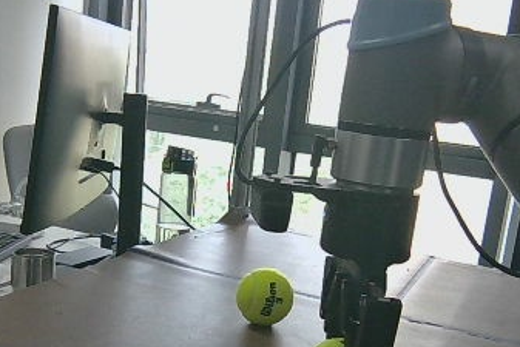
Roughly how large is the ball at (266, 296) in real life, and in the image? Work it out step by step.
Actual span ~ 6.4 cm
Endpoints: (236, 296), (292, 296)
Span in pixels = 292 - 236 = 56 px
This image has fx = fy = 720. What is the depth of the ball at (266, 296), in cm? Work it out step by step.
Depth = focal length * actual span / span in pixels = 720 * 6.4 / 56 = 82.3 cm
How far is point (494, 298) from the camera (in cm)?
108.0
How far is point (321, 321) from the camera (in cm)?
89.0
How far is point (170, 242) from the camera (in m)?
1.203
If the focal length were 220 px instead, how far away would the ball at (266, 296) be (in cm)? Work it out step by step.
Depth = focal length * actual span / span in pixels = 220 * 6.4 / 56 = 25.1 cm
